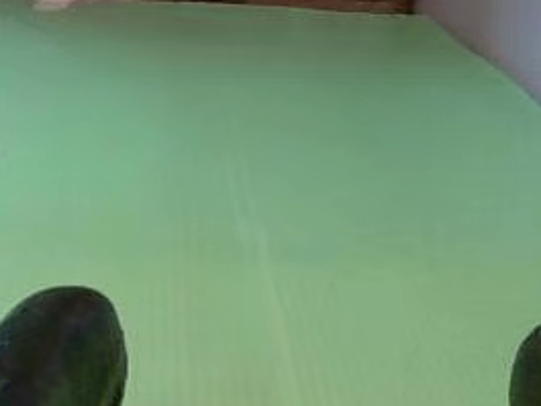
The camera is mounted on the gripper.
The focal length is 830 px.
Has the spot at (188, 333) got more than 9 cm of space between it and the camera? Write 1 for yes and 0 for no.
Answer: 1
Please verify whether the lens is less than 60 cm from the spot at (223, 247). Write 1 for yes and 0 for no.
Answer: 1
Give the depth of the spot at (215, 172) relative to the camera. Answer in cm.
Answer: 32.2
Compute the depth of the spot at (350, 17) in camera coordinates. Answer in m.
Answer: 0.629
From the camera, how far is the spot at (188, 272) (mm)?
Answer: 244
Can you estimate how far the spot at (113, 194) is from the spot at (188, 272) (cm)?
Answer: 6.4
